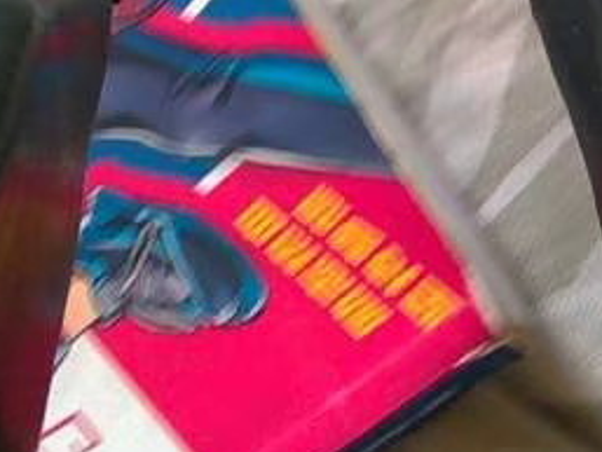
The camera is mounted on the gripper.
How far does the surface at (19, 441) lie from the point of view of this shot? Answer in a sentence.
The depth is 3.0in.
Tell me the depth offset from the surface at (40, 268) to the book at (233, 251). Tell me briefly.
2.7in.
What's the camera depth reading for the surface at (183, 242)? Answer in a sentence.
Its depth is about 5.9in.
